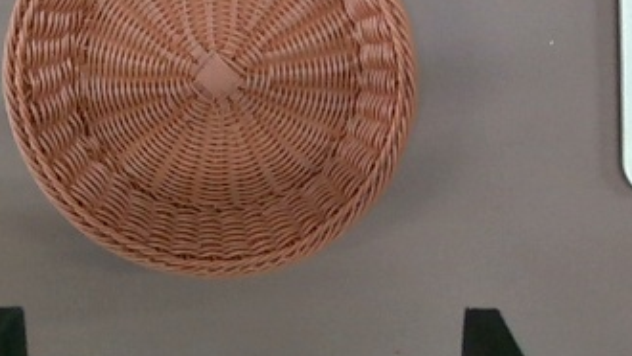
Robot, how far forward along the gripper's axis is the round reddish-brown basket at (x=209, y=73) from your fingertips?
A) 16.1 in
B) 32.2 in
A
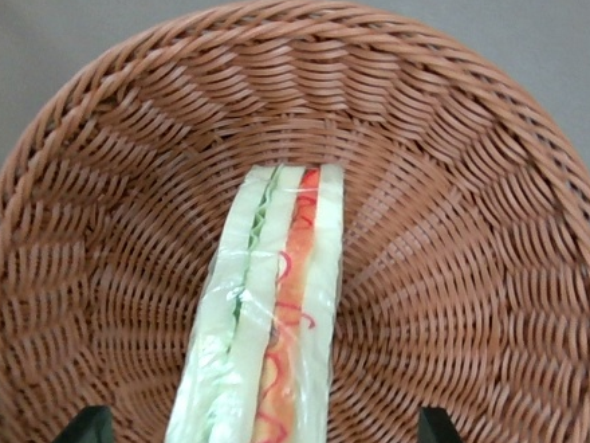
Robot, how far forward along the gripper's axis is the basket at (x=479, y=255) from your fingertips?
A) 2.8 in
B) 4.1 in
B
